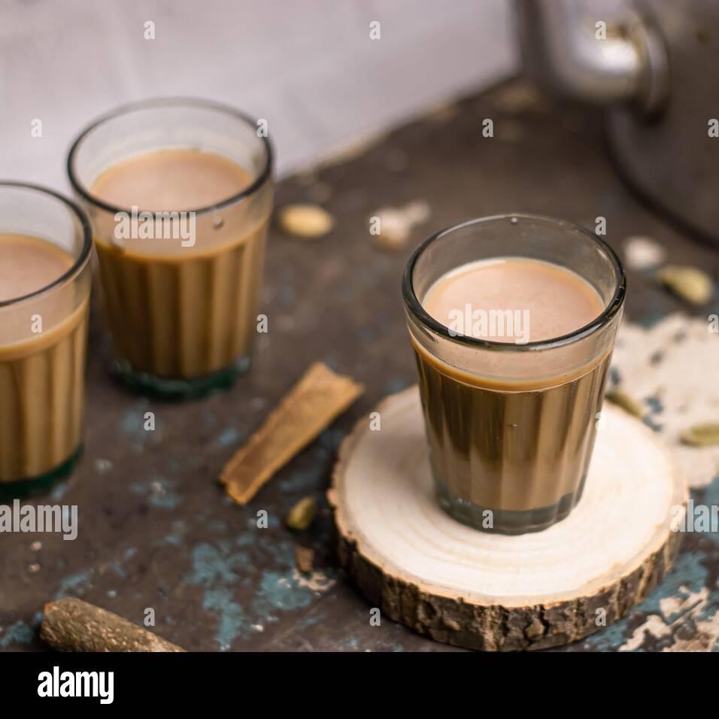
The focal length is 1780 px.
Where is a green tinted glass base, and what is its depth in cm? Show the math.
Location: (505, 517)
Edges: (438, 503), (567, 514)
Apparent size = √((567 - 438)² + (514 - 503)²) = 129 px
Physical size ≈ 3.9 cm
Distance = focal length × physical size / apparent size = 1780 × 3.9 / 129 = 53.8 cm
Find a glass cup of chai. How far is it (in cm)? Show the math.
Location: (514, 364)
Edges: (508, 531), (517, 214)
Apparent size = √((517 - 508)² + (531 - 214)²) = 317 px
Physical size ≈ 9.2 cm
Distance = focal length × physical size / apparent size = 1780 × 9.2 / 317 = 51.7 cm
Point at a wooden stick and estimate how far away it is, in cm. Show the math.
Location: (289, 429)
Edges: (227, 491), (342, 376)
Apparent size = √((342 - 227)² + (491 - 376)²) = 163 px
Physical size ≈ 5.4 cm
Distance = focal length × physical size / apparent size = 1780 × 5.4 / 163 = 59.0 cm
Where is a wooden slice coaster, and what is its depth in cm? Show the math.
Location: (504, 565)
Edges: (336, 530), (677, 548)
Apparent size = √((677 - 336)² + (548 - 530)²) = 341 px
Physical size ≈ 10.1 cm
Distance = focal length × physical size / apparent size = 1780 × 10.1 / 341 = 52.7 cm
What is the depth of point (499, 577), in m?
0.518
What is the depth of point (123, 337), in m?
0.589
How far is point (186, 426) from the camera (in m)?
0.594
